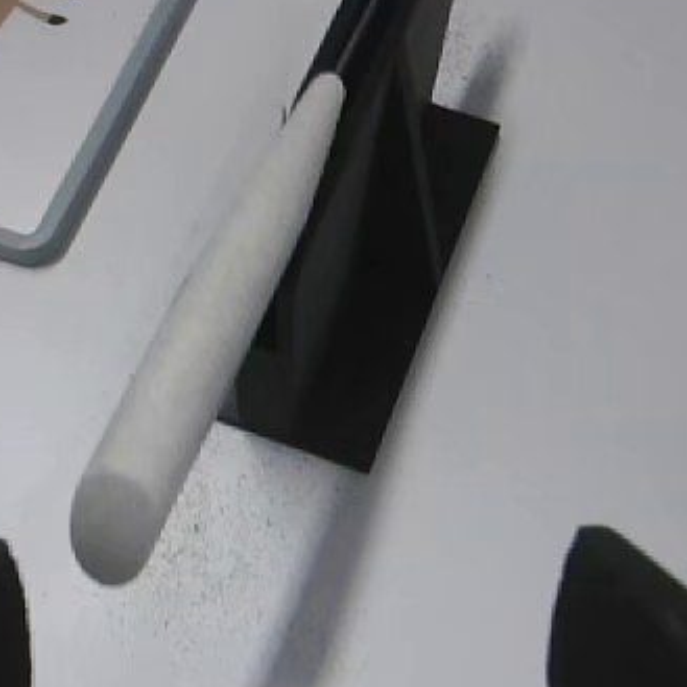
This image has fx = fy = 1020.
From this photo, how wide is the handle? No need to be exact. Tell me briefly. Close to 19mm.
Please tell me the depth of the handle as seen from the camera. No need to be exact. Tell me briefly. Close to 199mm.
